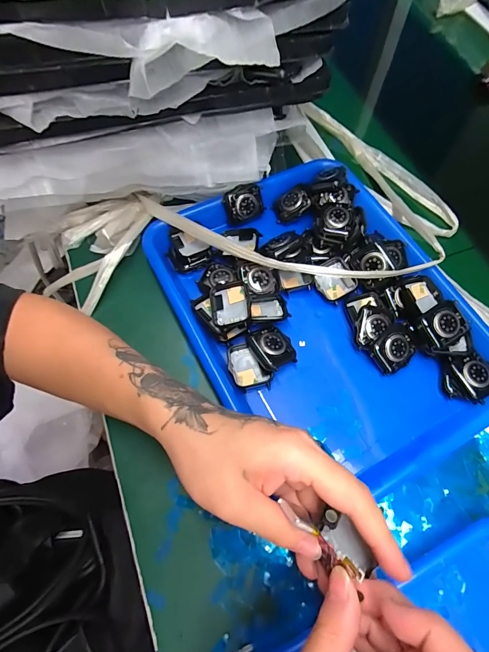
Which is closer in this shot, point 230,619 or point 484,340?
point 230,619

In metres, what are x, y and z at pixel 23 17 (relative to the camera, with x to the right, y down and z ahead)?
(-0.139, -0.195, 0.244)

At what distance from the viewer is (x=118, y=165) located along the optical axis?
13.60 inches

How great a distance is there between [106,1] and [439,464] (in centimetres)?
42.2

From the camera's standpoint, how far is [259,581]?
24.9cm

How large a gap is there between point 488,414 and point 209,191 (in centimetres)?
35.0

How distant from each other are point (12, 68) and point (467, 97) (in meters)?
1.299

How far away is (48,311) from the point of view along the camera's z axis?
30.4cm

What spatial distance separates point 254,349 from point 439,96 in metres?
1.137

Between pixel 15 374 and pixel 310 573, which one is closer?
pixel 310 573

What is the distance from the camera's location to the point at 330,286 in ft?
1.178

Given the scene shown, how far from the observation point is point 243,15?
261 millimetres

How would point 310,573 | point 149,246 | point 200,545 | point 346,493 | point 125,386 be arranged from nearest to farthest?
point 346,493 < point 310,573 < point 125,386 < point 200,545 < point 149,246

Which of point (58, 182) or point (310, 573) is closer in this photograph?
point (310, 573)

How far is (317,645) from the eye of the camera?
0.152 metres

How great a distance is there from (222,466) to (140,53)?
28.2cm

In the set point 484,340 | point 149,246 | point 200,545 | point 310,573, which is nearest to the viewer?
point 310,573

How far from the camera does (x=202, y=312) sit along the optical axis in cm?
33.1

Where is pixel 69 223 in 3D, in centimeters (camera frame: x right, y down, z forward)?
(-19.0, -11.0, 40.3)

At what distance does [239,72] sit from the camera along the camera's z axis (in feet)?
1.027

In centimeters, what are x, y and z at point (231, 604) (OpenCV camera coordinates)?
(-0.9, 21.0, 24.6)

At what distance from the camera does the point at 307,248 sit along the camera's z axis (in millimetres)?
356

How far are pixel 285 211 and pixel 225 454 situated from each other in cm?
28.9
